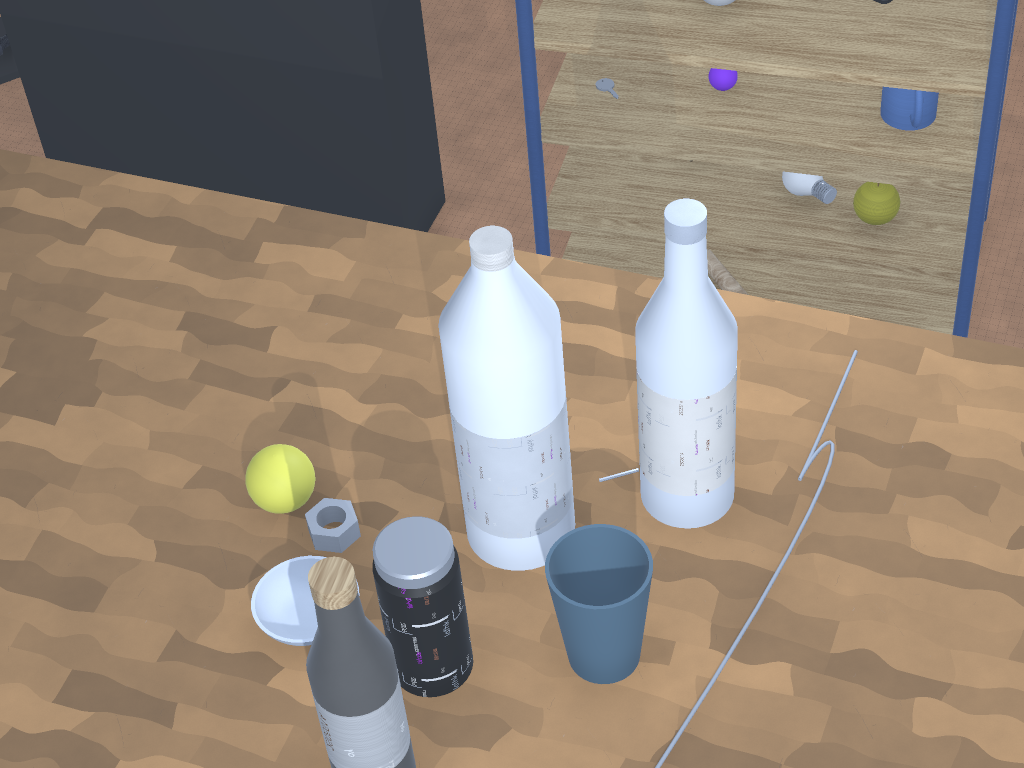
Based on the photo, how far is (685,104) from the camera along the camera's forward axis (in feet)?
8.532

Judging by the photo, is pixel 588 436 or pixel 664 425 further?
pixel 588 436

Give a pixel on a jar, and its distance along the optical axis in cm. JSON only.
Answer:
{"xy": [423, 605], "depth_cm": 133.8}

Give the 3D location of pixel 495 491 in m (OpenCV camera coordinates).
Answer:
(-0.012, 0.081, 1.437)

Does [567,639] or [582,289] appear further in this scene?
[582,289]

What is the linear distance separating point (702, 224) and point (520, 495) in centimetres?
25.9

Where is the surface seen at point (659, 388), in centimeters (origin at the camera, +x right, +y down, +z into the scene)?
(11.0, 0.3, 141.5)

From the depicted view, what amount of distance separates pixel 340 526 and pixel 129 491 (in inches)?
7.78

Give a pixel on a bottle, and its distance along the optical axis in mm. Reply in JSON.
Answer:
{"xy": [507, 407], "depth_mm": 1368}

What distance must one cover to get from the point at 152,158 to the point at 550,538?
1.636 meters

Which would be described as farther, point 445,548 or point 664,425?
point 664,425

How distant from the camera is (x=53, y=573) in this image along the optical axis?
5.035 feet

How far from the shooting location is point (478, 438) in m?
1.399

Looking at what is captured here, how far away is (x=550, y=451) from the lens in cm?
142.0

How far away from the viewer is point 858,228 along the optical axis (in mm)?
2632

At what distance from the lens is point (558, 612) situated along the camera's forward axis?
4.508ft

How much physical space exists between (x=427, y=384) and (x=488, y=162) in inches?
57.16

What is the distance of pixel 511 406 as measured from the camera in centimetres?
136.7

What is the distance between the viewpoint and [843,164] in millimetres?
2489
